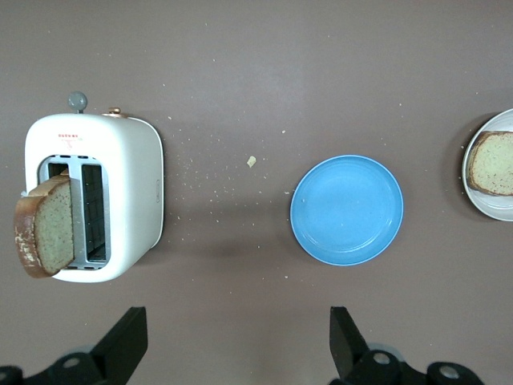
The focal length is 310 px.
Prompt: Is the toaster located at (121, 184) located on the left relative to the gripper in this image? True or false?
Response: True

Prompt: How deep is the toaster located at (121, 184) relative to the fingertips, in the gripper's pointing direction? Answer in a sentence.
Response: The approach-axis offset between the TCP and the toaster located at (121, 184) is 23.2 centimeters.

